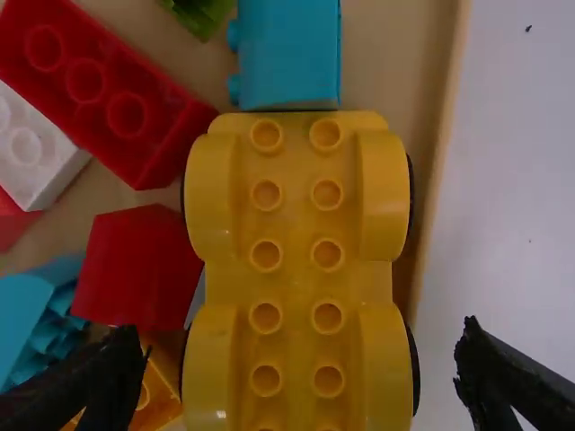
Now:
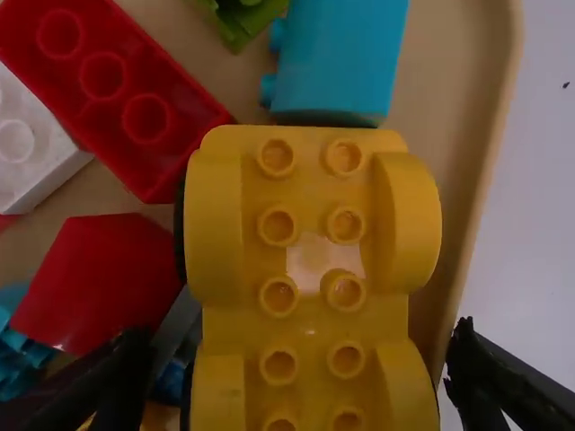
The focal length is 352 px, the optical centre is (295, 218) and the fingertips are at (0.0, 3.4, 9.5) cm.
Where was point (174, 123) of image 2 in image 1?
[151, 116]
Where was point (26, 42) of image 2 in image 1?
[18, 61]
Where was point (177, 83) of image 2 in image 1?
[149, 80]
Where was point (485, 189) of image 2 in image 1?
[444, 145]
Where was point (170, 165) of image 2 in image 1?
[152, 154]
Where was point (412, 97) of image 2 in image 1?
[372, 68]
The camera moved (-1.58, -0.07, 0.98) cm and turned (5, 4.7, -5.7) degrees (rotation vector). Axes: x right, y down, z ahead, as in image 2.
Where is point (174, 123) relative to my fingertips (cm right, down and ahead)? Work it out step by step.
Same point in image 1: (151, 116)
Lens distortion: small
Corrected for the turn = (151, 116) rotated by (-5, -4.7, 5.7) degrees = (130, 130)
Disparity in x = 130 - 174 = -44 px
Pixels from centre = 130 - 295 = -165 px
Depth = (focal length * move right - pixels from centre * move ahead) / disparity = (352 * (-1.58) - (-165) * 0.98) / (-44) = (-556.16 - (-161.7)) / (-44) = -394.46 / (-44) = 9.0 cm
Right of the camera = (x - centre x) * depth / focal length = (174 - 295) * 9.0 / 352 = -3.1 cm
Down from the camera = (y - centre y) * depth / focal length = (123 - 218) * 9.0 / 352 = -2.4 cm
From the fingertips = (right, down, depth) - fingertips = (-3.1, -2.4, 9.0) - (0.0, 3.4, 9.5) = (-3.1, -5.8, -0.5) cm
Would the fingertips close on that exact spot? no
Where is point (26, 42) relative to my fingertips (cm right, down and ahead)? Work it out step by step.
Same point in image 1: (18, 61)
Lens distortion: small
Corrected for the turn = (18, 61) rotated by (-5, -4.7, 5.7) degrees = (-3, 59)
Disparity in x = -3 - 26 = -29 px
Pixels from centre = -3 - 295 = -298 px
Depth = (focal length * move right - pixels from centre * move ahead) / disparity = (352 * (-1.58) - (-298) * 0.98) / (-29) = (-556.16 - (-292.04)) / (-29) = -264.12 / (-29) = 9.1 cm
Right of the camera = (x - centre x) * depth / focal length = (26 - 295) * 9.1 / 352 = -7.0 cm
Down from the camera = (y - centre y) * depth / focal length = (42 - 218) * 9.1 / 352 = -4.5 cm
From the fingertips = (right, down, depth) - fingertips = (-7.0, -4.5, 9.1) - (0.0, 3.4, 9.5) = (-7.0, -7.9, -0.4) cm
Would the fingertips close on that exact spot? no
